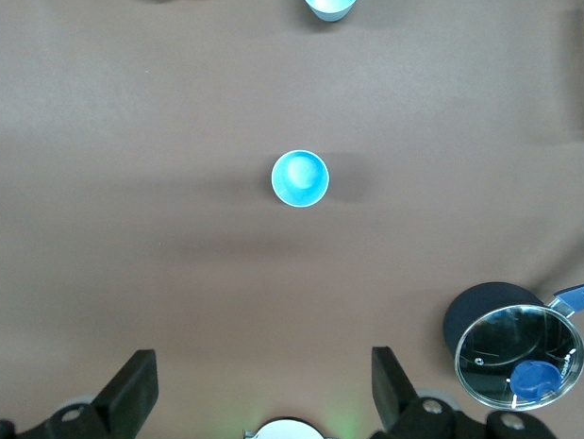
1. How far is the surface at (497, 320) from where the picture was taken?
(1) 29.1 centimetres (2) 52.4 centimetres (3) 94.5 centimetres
2
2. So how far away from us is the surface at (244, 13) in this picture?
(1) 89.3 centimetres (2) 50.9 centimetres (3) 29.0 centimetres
2
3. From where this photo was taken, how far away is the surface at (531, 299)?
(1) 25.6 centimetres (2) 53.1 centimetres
2
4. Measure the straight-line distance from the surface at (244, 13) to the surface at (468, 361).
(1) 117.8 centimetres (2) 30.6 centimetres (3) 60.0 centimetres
3
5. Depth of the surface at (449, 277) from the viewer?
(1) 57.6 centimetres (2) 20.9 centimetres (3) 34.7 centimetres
1
